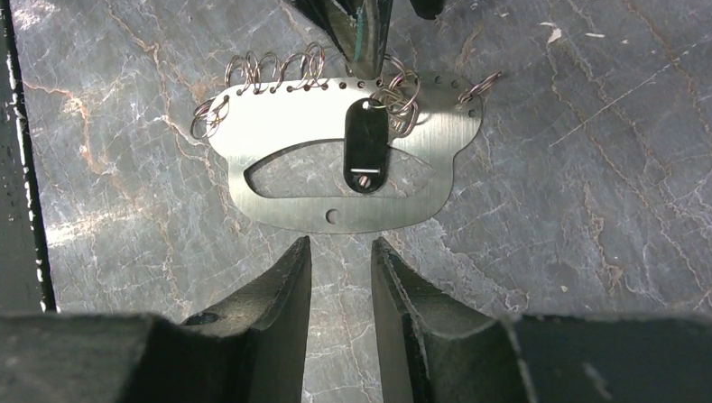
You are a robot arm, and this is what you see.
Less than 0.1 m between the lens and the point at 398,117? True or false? False
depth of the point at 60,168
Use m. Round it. 0.25 m
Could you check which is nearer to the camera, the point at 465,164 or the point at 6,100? The point at 465,164
